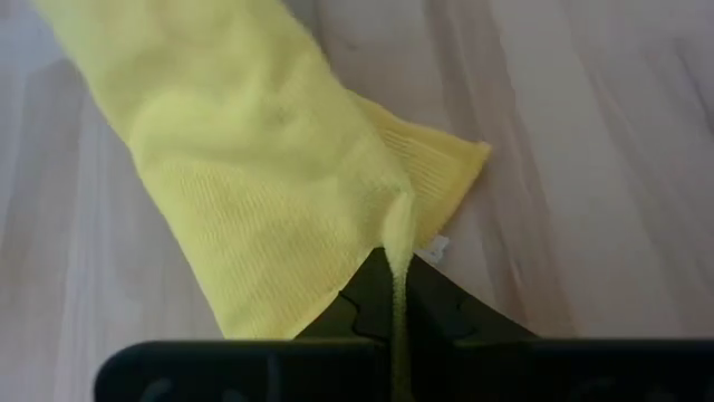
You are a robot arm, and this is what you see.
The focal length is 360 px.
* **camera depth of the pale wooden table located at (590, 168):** 112 millimeters.
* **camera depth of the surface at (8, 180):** 201 millimeters.
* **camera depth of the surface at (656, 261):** 101 millimeters.
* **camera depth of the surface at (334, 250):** 117 millimeters.
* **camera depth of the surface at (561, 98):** 120 millimeters.
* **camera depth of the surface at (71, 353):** 157 millimeters.
